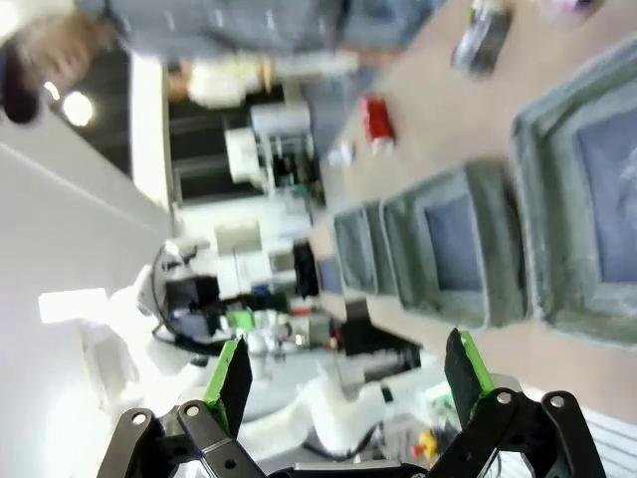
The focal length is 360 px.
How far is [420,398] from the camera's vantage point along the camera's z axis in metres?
0.91

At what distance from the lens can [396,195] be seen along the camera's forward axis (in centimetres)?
62.0

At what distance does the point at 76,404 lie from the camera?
6.269 feet

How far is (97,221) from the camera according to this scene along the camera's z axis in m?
3.02

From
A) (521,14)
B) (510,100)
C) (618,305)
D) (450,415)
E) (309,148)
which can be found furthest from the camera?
(309,148)

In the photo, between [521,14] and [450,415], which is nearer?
[521,14]

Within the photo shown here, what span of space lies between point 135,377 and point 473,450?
374.7 cm

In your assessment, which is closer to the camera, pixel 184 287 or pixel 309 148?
pixel 184 287

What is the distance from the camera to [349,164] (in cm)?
109.0

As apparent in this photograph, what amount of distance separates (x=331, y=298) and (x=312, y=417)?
1.35 metres

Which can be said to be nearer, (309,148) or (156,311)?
(156,311)

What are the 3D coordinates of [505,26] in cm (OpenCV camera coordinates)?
(23.0, -26.9, 33.7)

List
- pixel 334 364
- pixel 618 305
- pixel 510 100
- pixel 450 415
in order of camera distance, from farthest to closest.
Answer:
pixel 334 364
pixel 450 415
pixel 510 100
pixel 618 305

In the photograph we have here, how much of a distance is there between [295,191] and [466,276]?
16.087ft

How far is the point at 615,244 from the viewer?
0.868 ft

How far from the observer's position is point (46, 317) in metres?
1.87

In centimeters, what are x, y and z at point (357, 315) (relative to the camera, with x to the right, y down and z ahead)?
(25.3, 37.8, 208.4)

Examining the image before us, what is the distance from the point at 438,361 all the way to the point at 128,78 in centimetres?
685.1

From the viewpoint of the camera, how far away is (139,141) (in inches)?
223.22

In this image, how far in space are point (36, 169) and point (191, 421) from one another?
8.939 ft

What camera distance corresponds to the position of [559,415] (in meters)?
0.08

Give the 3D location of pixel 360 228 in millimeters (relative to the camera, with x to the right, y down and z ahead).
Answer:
(133, -60, 1029)

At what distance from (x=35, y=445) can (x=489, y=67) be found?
233.9cm
